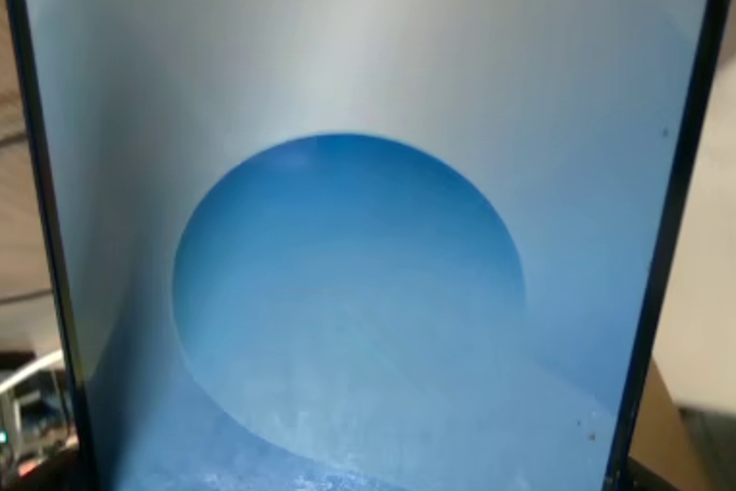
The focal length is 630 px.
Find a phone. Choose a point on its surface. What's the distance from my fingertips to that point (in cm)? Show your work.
Where the fingertips would meet: at (345, 488), depth ≈ 9.5 cm
Phone: at (368, 107), depth ≈ 6.7 cm
Forward = object depth - fingertip depth = 6.7 - 9.5 = -2.8 cm
Right of the fingertips ≈ 0.3 cm
Down from the fingertips ≈ -5.1 cm
Total distance = sqrt(forward^2 + right^2 + down^2) = sqrt((-2.8)^2 + 0.3^2 + (-5.1)^2) = 5.8 cm
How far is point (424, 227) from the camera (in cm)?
7.2
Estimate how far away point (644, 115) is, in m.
0.07
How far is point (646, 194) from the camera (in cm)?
7.1
